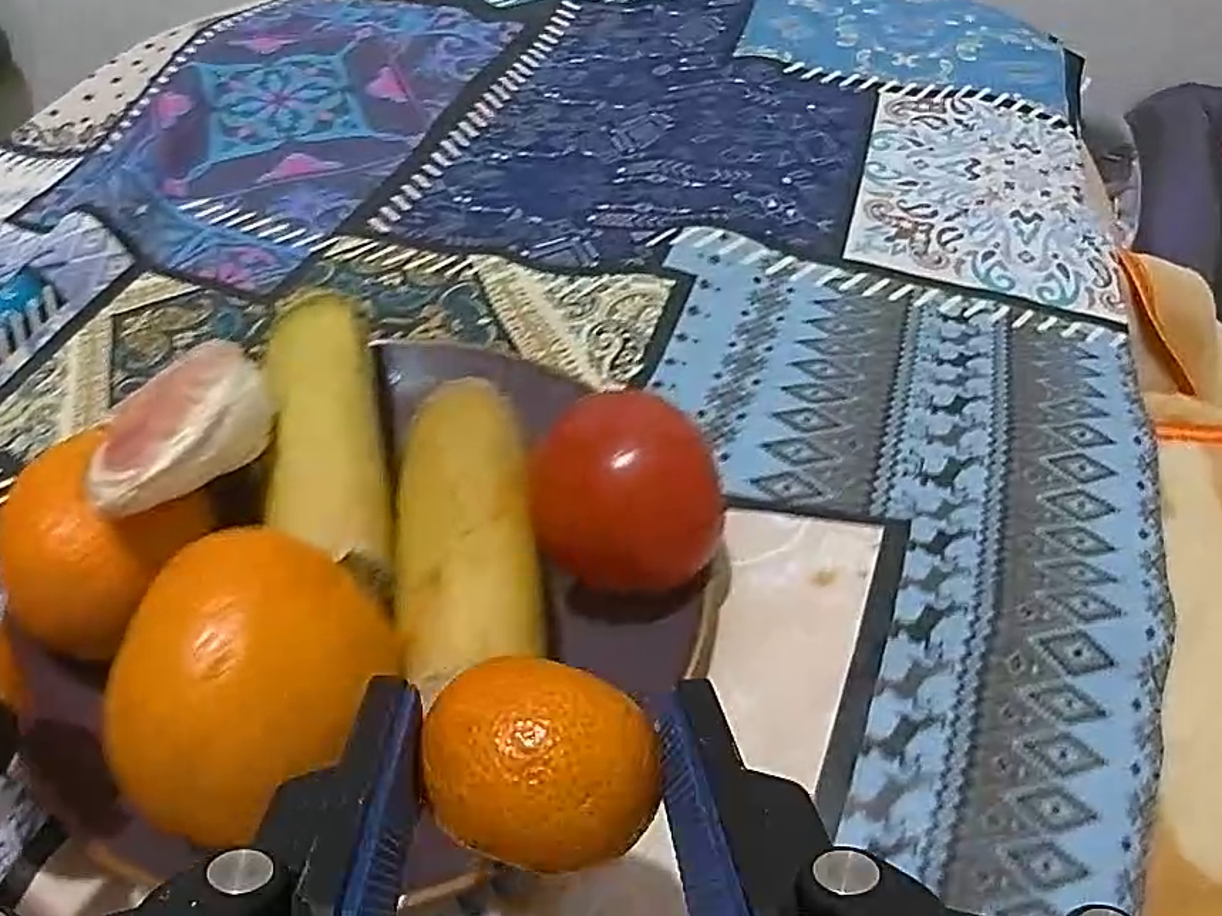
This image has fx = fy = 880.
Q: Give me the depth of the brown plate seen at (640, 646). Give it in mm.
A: 204 millimeters.
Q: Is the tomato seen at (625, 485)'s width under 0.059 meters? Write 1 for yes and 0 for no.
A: 1
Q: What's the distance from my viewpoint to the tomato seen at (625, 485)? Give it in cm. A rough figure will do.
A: Close to 20 centimeters.
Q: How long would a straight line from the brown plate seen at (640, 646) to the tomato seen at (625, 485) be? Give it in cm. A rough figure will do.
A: Approximately 4 centimeters.
